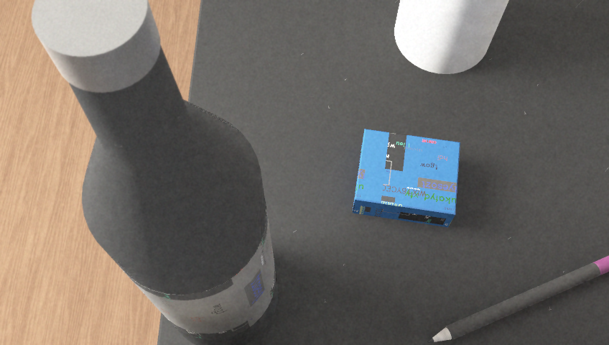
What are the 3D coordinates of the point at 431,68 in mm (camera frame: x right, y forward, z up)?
(102, 512, 83)

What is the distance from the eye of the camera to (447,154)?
45.5cm

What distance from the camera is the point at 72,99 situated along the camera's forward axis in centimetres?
160.8

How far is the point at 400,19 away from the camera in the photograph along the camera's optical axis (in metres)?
0.50

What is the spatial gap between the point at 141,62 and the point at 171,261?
0.10 meters

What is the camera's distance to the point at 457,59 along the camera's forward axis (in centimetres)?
49.8

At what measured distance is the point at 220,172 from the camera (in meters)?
0.24

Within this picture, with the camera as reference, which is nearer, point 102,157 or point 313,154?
point 102,157

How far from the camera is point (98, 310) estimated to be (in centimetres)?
138.7

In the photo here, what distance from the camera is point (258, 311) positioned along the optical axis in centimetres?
37.9

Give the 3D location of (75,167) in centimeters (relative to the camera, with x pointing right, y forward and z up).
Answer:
(-54.5, 153.0, 1.3)

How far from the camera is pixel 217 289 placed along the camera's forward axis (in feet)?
0.97

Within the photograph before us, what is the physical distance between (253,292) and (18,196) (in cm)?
132.3

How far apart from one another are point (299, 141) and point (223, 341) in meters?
0.16

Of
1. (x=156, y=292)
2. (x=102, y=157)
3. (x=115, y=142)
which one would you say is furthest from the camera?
(x=156, y=292)

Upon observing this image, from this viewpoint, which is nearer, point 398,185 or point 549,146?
point 398,185

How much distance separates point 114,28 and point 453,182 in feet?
1.06
